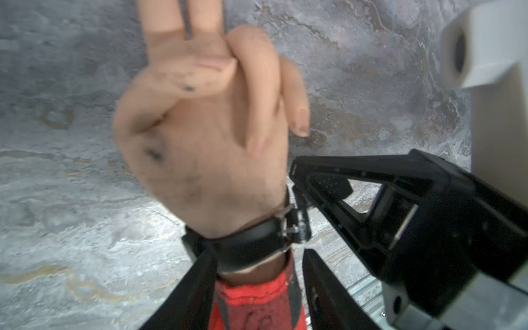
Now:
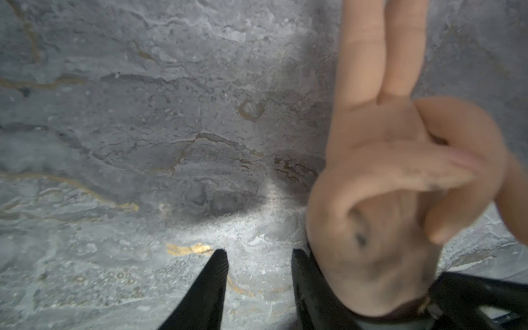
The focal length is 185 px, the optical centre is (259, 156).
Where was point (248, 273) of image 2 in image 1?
[121, 279]
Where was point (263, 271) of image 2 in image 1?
[139, 273]
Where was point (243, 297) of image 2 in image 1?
[125, 303]
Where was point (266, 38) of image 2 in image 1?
[46, 42]
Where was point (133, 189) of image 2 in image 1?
out of view
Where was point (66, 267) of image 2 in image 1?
out of view
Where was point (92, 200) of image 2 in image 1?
out of view
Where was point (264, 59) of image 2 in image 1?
[52, 63]
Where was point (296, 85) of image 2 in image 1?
[104, 85]
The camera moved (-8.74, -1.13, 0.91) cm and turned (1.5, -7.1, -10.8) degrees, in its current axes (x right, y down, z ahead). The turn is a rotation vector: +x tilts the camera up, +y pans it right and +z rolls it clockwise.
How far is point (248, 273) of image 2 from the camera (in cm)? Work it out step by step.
Same point in image 1: (121, 279)
Lens distortion: small, but non-square pixels can throw off triangulation
Depth by eye ≈ 13.2 cm
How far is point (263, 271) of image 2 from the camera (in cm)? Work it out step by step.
Same point in image 1: (139, 273)
Lens distortion: small, but non-square pixels can throw off triangulation
Depth by eye ≈ 13.5 cm
